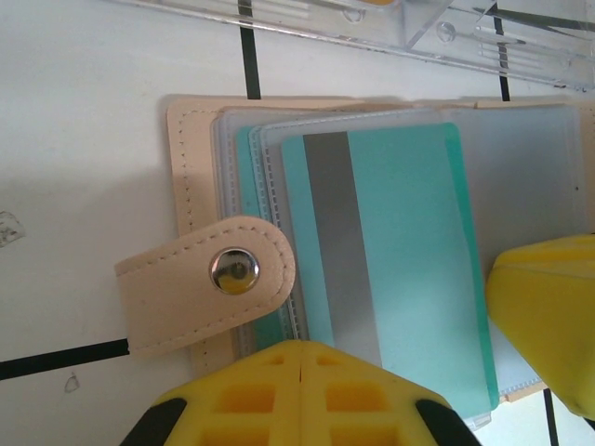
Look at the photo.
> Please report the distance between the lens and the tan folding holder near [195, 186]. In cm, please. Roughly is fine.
10 centimeters
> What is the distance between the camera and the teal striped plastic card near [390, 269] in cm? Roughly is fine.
10 centimeters
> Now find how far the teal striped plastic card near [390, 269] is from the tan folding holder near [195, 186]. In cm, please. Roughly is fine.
6 centimeters
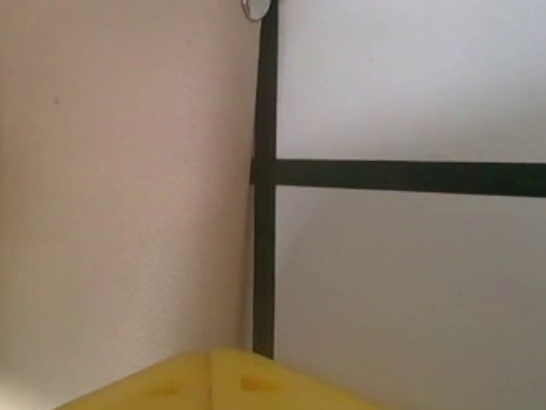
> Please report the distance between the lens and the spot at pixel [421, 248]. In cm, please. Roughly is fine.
9 centimeters
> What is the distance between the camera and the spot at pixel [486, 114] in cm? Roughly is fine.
8 centimeters
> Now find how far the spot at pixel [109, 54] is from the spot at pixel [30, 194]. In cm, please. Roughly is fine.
3 centimeters
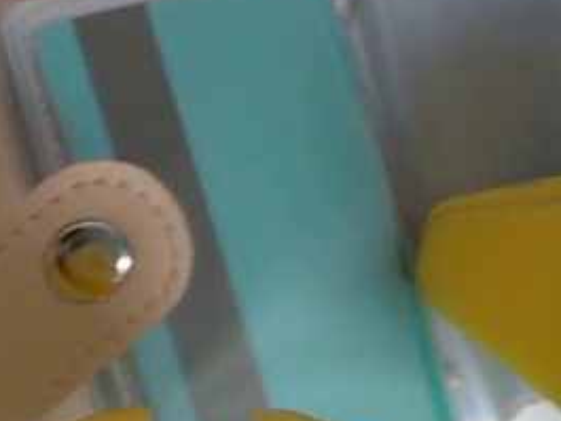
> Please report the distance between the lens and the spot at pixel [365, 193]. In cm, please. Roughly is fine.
15 centimeters
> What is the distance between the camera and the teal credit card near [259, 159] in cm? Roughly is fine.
13 centimeters
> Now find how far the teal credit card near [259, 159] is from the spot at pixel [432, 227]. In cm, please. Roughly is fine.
3 centimeters
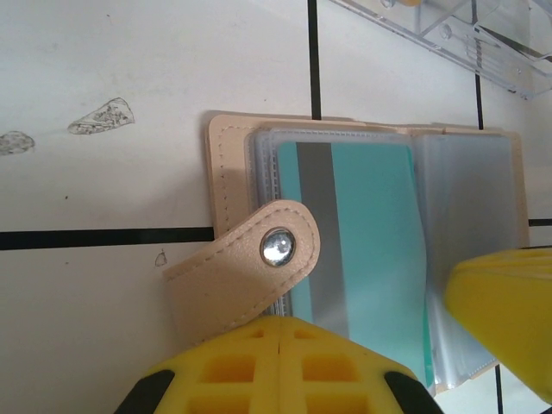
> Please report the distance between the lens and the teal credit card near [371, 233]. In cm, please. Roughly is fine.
11 centimeters
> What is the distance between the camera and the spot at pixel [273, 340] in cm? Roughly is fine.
8 centimeters
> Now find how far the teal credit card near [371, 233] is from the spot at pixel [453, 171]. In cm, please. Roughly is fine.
6 centimeters
